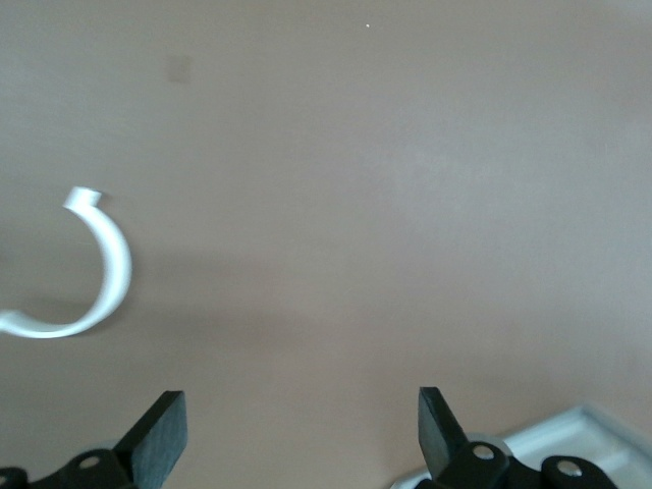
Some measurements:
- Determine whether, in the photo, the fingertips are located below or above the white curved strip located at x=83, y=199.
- Below.
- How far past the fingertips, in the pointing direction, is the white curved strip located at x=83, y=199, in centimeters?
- 28.3 cm.
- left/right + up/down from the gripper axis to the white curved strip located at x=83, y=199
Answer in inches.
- Left: 10.5 in, then up: 3.7 in.
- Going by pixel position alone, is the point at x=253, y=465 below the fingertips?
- Yes.
